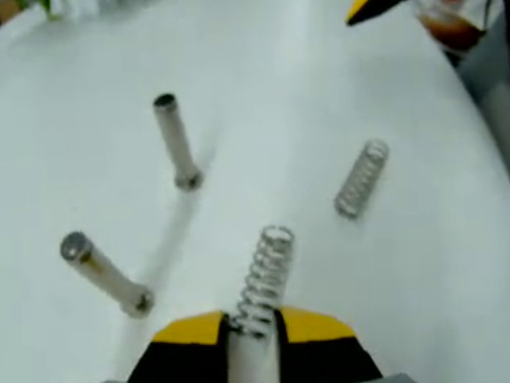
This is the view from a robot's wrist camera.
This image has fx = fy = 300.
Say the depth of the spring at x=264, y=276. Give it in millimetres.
That's 133mm.
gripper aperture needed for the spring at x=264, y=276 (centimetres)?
It measures about 2cm.
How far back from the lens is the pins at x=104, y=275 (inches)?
The camera is 4in from the pins at x=104, y=275.
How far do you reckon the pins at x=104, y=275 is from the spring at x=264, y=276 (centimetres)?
That's roughly 7cm.
